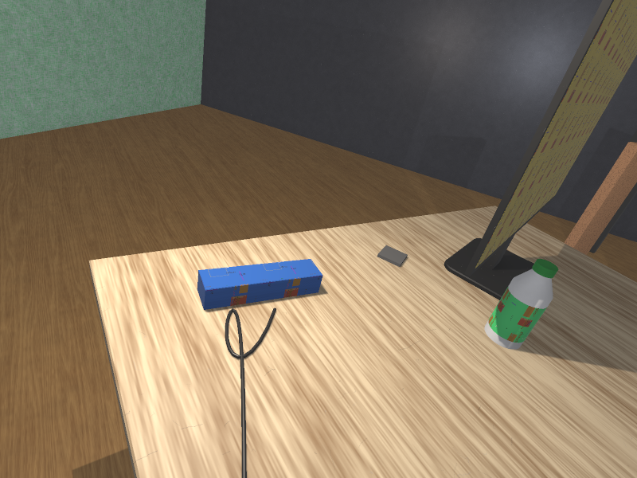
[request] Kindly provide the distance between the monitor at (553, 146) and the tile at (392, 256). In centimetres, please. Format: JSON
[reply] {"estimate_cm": 32.9}
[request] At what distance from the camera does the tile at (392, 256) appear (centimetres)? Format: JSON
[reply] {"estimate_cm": 73.8}
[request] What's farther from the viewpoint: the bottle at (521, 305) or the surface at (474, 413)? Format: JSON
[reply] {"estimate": "bottle at (521, 305)"}
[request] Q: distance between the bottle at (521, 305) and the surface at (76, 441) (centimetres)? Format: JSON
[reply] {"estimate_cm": 108.1}
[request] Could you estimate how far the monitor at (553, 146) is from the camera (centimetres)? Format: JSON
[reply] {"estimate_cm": 51.7}
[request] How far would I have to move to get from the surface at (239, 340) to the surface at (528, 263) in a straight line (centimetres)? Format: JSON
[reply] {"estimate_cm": 68.1}
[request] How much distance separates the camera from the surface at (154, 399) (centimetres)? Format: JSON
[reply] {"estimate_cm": 38.7}
